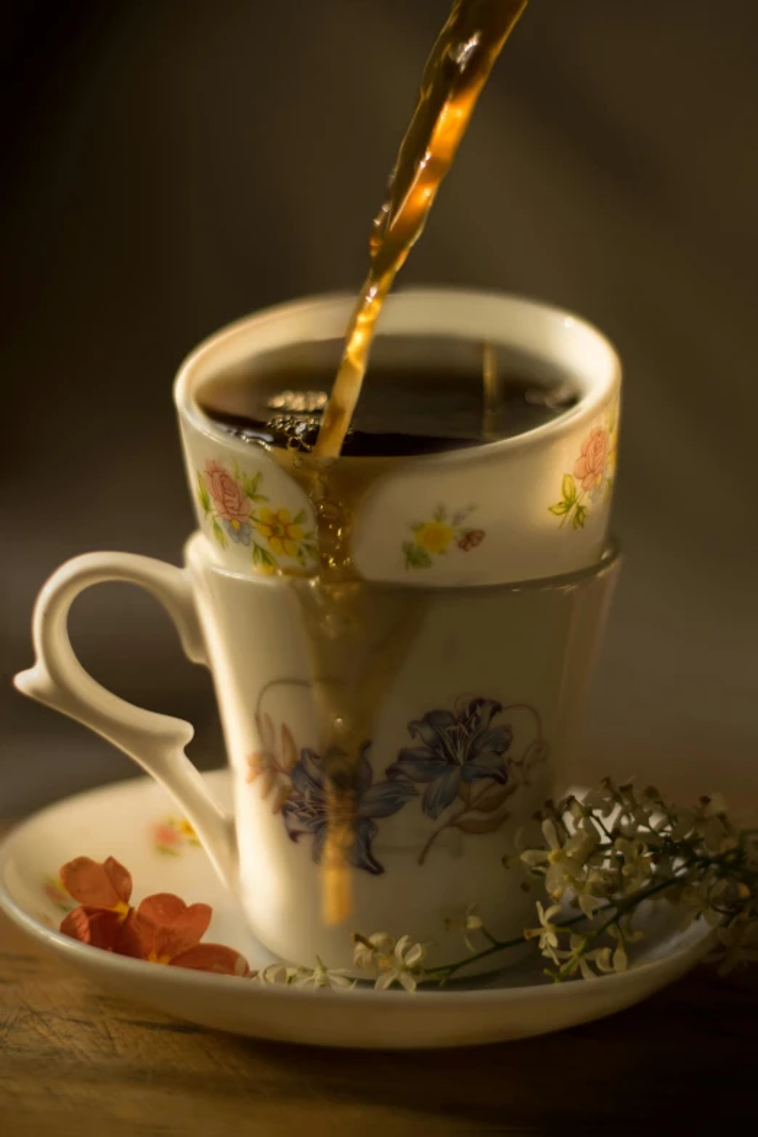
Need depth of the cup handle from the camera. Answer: ~404 millimeters.
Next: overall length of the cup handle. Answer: ~66 millimeters.
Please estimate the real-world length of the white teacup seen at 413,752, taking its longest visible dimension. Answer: ~95 millimeters.
